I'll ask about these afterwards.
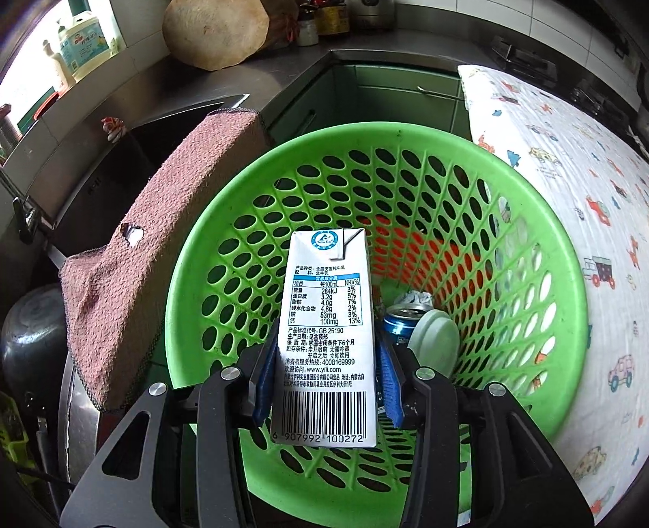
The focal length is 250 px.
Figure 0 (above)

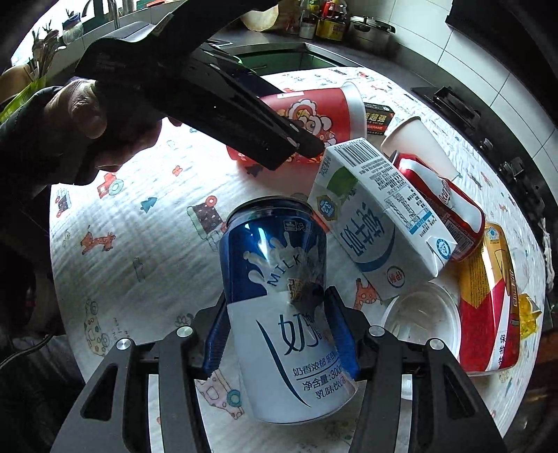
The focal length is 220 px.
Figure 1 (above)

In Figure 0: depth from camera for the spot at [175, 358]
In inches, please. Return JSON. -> {"estimate_in": 4.4}
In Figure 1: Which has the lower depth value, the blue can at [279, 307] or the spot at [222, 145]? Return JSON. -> {"estimate": "blue can at [279, 307]"}
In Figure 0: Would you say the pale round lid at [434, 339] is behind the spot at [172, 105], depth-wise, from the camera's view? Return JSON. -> {"estimate": false}
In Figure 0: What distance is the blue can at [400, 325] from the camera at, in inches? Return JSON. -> {"estimate_in": 9.1}
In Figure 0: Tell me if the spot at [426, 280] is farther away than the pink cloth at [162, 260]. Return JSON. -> {"estimate": true}
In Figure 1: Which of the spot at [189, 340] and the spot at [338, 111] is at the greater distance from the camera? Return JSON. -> {"estimate": "spot at [338, 111]"}
